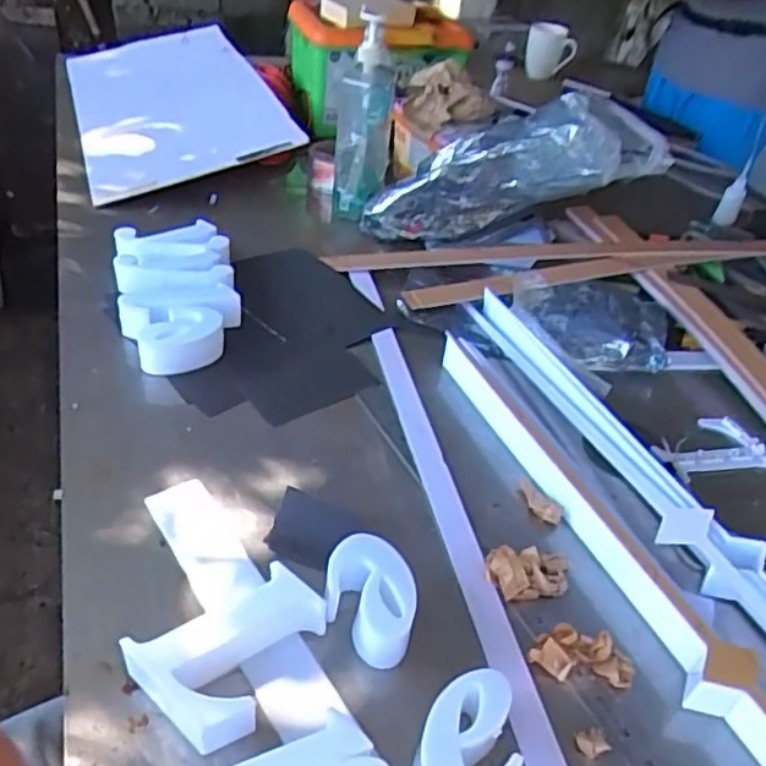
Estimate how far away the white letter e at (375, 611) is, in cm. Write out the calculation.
Edge pixels: (370, 534), (371, 667)
Actual span: about 10.3 cm
Apparent span = sqrt((371 - 370)^2 + (667 - 534)^2) = 133 px
Focal length: about 740 px
Distance from the camera = focal length * actual span / apparent span = 740 * 10.3 / 133 = 57.3 cm
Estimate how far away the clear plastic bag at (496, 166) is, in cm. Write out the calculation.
Edge pixels: (359, 223), (653, 129)
Actual span: about 42.2 cm
Apparent span = sqrt((653 - 359)^2 + (223 - 129)^2) = 309 px
Distance from the camera = focal length * actual span / apparent span = 740 * 42.2 / 309 = 101.1 cm
